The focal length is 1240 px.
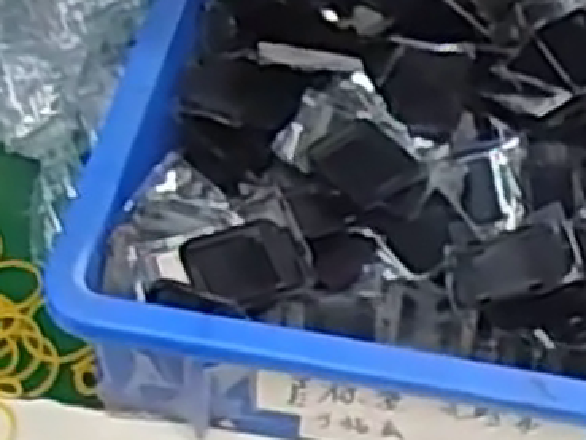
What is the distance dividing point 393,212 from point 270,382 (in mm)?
83

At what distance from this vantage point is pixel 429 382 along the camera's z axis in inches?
16.47

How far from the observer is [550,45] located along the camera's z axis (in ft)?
1.885

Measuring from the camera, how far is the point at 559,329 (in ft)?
1.547

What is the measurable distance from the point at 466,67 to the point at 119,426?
0.210m

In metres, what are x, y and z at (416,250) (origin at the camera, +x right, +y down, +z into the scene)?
(0.048, 0.012, 0.479)

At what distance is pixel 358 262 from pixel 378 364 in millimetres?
57

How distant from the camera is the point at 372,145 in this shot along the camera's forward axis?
503 millimetres

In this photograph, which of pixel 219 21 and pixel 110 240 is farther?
pixel 219 21

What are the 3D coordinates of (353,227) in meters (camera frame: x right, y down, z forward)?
(0.023, 0.003, 0.480)

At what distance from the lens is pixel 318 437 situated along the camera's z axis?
0.473m

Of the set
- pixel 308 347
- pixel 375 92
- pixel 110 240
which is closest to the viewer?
pixel 308 347

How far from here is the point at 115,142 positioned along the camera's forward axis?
49.1cm

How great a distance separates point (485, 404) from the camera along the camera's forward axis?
0.425 metres

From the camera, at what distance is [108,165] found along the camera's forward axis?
47.6 centimetres

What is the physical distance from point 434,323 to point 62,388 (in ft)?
0.501

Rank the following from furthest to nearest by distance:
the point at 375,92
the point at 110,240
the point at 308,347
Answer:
the point at 375,92 → the point at 110,240 → the point at 308,347

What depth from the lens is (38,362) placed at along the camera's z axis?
500 mm

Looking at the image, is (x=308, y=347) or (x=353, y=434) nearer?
(x=308, y=347)

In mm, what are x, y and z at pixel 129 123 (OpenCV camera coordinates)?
(-66, -39, 500)

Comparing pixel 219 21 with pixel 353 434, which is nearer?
pixel 353 434

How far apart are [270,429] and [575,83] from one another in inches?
8.52

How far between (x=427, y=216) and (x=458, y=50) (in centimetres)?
9.0
